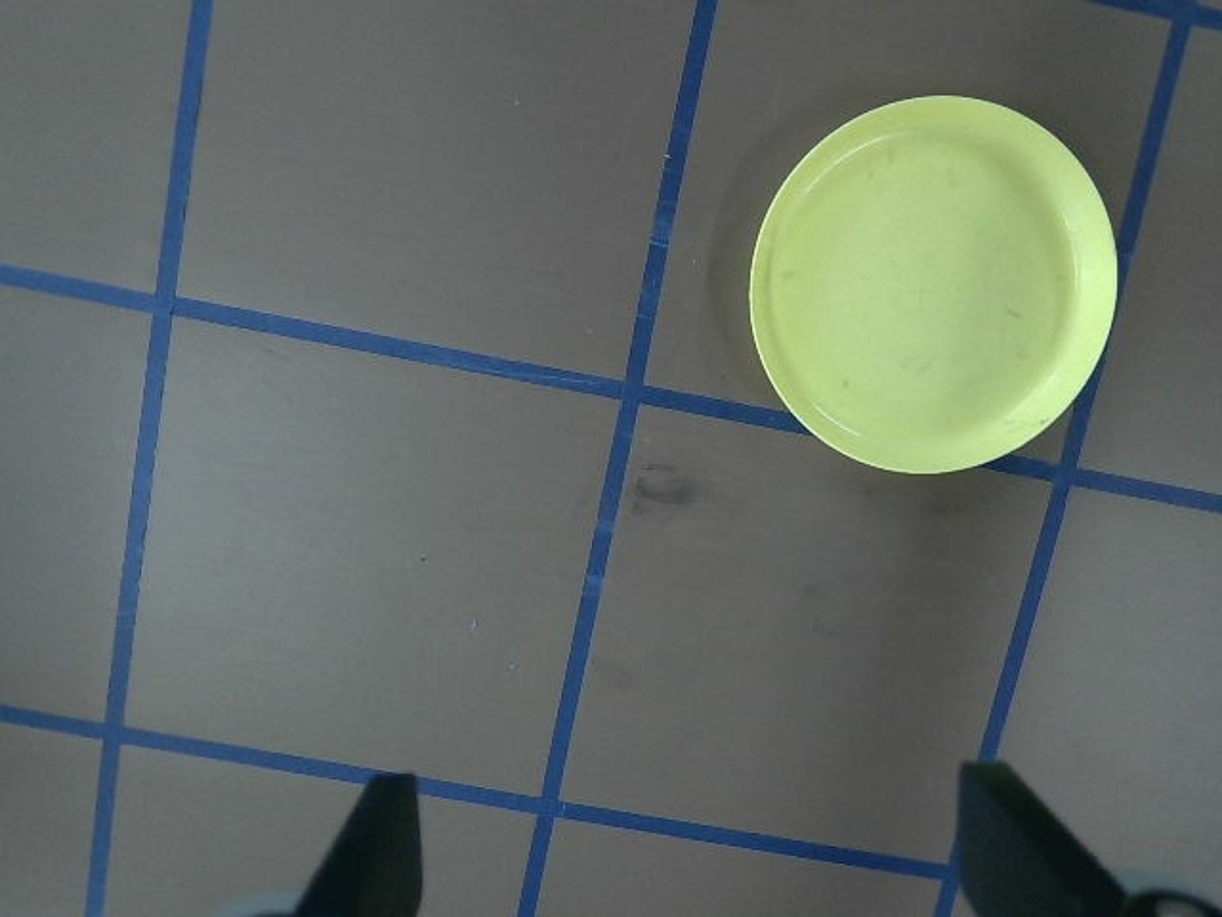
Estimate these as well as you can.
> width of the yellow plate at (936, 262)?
~18.4 cm
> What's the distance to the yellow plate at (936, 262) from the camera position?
~45.2 cm
